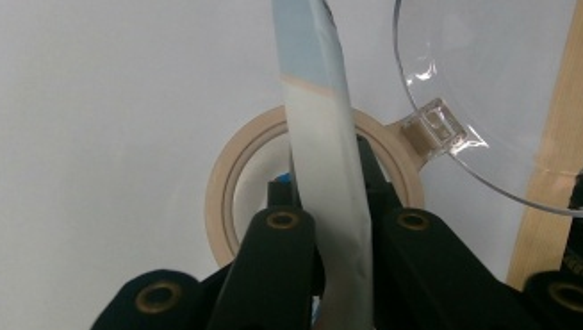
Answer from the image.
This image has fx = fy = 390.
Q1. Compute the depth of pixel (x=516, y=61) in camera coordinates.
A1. roughly 0.248m

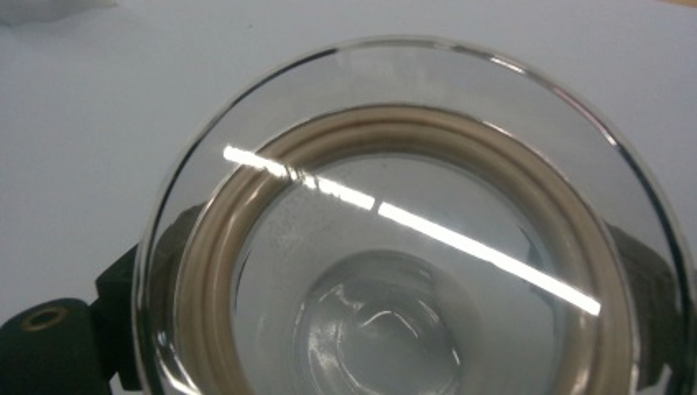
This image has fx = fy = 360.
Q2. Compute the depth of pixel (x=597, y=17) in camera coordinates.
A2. roughly 0.232m

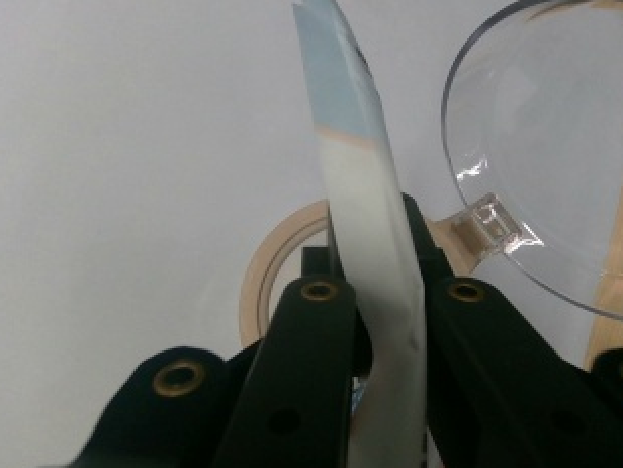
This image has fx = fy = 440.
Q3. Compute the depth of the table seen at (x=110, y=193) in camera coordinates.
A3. roughly 0.250m

